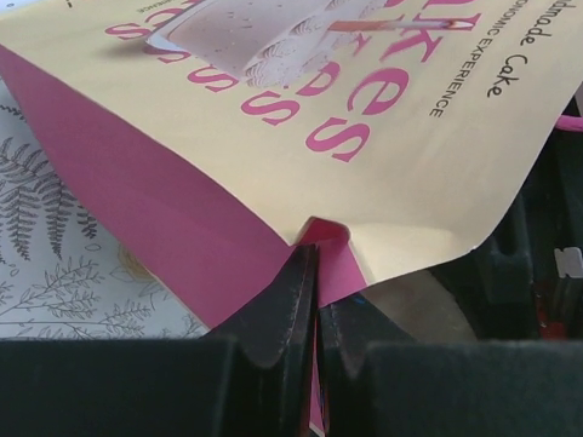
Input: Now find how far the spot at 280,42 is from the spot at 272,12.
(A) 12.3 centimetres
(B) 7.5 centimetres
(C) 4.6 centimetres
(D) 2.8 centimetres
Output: (D)
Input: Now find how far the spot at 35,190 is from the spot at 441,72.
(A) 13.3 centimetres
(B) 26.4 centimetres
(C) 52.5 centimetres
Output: (B)
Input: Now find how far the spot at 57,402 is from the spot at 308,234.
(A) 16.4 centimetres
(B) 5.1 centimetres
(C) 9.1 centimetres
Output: (C)
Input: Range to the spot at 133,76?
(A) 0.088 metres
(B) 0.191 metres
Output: (B)
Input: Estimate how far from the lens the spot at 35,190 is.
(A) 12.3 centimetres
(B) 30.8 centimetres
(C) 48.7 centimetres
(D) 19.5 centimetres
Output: (B)
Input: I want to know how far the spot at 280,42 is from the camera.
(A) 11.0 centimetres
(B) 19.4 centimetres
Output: (B)
